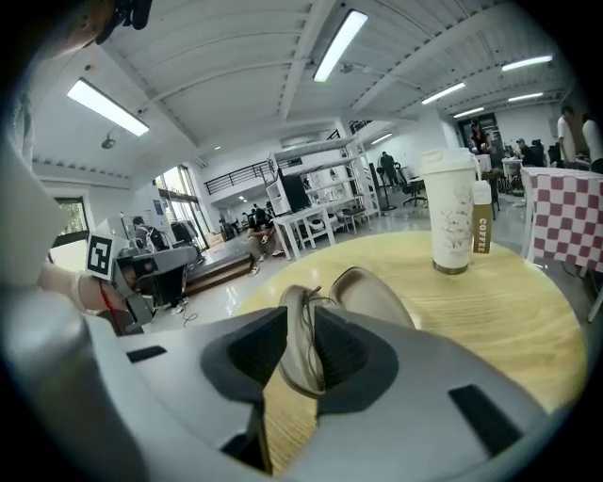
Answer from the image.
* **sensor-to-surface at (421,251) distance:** 0.8 ft.
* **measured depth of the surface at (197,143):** 7.3 ft.
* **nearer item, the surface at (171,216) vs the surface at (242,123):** The surface at (242,123).
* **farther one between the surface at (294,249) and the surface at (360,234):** The surface at (360,234).
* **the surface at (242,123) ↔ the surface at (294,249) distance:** 9.5 ft.
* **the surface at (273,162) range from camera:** 7.4 ft.
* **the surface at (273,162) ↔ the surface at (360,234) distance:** 6.5 ft.
